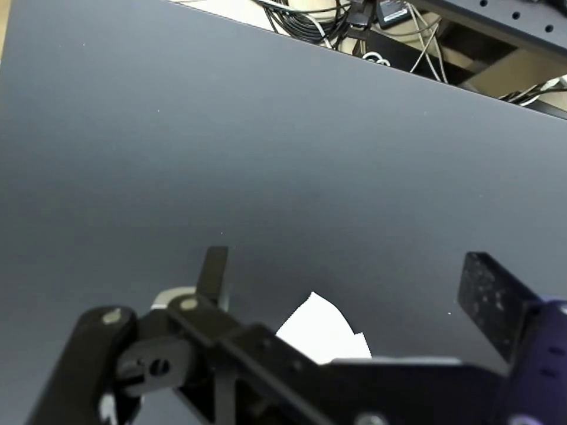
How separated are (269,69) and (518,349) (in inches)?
16.03

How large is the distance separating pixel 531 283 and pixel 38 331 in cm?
58.9

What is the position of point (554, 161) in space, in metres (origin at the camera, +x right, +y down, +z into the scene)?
(0.255, -0.048, 0.422)

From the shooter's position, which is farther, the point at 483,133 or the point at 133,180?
the point at 133,180

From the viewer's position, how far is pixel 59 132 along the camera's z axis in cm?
51.0

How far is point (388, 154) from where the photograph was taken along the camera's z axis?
0.45m

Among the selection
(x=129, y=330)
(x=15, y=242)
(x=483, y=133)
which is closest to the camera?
(x=129, y=330)

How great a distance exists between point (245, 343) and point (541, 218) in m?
0.43

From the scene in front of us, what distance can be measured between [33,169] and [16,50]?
142mm

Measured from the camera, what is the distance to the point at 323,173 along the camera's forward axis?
461 mm

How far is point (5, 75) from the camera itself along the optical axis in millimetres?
512

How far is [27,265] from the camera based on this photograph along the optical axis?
0.55m

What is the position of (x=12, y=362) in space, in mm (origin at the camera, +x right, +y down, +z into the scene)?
(-370, 206, 577)

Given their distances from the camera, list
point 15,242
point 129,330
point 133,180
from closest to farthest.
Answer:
1. point 129,330
2. point 133,180
3. point 15,242

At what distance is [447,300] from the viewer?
0.46 meters

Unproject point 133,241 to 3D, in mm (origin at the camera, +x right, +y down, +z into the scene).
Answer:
(-181, 35, 514)

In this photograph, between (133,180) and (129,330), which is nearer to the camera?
(129,330)

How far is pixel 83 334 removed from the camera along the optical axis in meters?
0.10

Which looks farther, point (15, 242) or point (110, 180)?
point (15, 242)

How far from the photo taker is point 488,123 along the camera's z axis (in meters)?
0.43

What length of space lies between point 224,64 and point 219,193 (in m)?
0.14

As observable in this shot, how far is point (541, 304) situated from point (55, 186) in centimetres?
53.4

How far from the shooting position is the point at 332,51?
0.44 metres
